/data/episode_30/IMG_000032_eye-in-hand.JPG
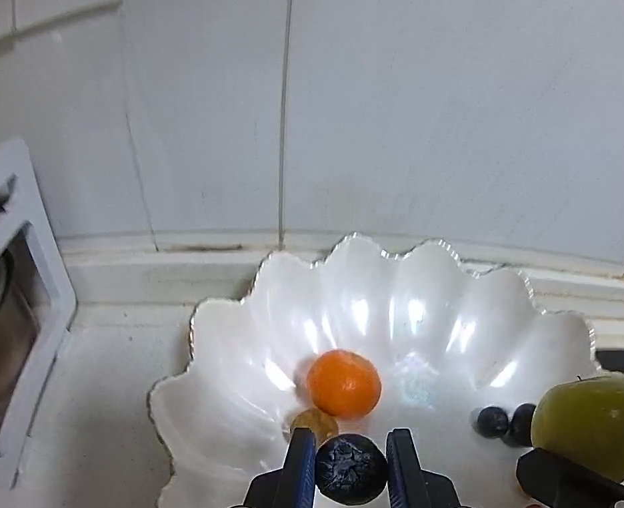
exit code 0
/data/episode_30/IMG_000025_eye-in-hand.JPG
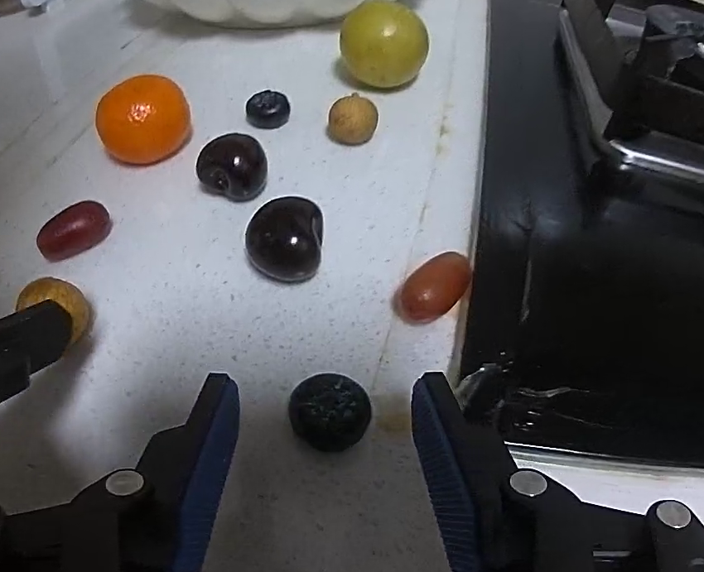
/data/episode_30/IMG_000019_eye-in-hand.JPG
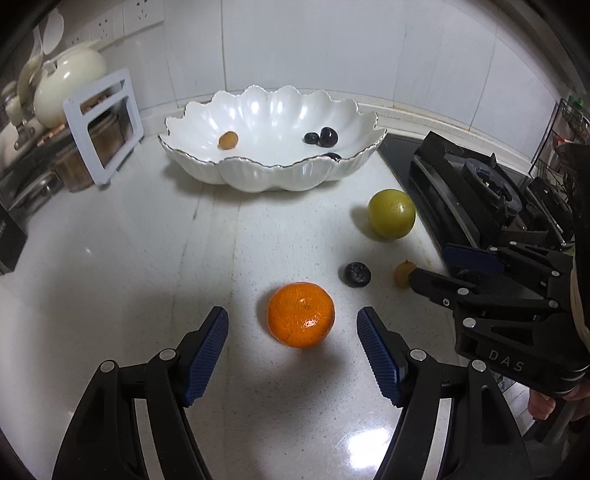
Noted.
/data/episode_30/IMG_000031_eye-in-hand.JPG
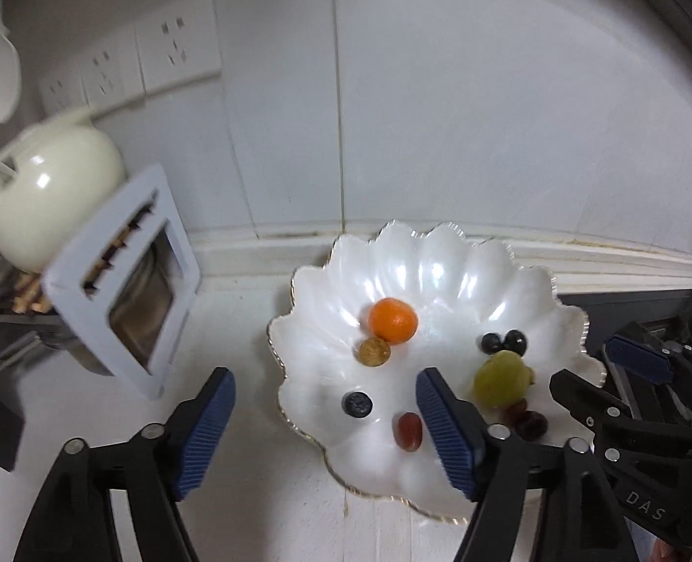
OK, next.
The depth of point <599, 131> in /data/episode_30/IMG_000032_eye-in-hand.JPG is 0.25 m.
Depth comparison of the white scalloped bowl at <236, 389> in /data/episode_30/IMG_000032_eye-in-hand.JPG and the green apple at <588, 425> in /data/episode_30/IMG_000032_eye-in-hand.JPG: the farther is the white scalloped bowl.
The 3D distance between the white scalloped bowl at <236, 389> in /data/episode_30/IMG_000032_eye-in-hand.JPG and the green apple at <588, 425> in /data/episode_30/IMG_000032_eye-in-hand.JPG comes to 0.18 m.
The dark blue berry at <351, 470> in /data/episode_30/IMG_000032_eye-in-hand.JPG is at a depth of 0.10 m.
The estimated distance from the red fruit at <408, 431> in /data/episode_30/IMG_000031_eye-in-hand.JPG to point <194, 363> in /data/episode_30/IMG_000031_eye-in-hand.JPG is 0.21 m.
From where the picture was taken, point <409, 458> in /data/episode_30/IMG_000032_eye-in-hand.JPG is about 0.09 m away.
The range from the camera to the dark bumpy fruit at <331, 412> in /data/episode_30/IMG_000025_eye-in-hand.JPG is 0.13 m.
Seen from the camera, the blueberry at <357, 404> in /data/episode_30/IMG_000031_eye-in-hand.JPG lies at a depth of 0.22 m.
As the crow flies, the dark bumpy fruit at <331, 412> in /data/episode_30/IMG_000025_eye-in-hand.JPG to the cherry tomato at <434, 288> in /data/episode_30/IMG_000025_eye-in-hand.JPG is 0.05 m.
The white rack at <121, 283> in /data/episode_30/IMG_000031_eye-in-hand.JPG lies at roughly 0.19 m from the camera.
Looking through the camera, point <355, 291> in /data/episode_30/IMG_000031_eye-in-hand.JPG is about 0.29 m away.
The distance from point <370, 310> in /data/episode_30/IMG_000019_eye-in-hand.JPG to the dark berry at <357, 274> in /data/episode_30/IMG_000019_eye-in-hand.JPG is 0.07 m.
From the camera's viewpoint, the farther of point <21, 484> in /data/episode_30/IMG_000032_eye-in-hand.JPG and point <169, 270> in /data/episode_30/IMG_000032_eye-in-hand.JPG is point <169, 270> in /data/episode_30/IMG_000032_eye-in-hand.JPG.
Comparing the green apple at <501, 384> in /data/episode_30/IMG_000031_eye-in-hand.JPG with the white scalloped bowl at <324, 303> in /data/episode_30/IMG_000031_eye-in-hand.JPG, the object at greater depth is the white scalloped bowl.
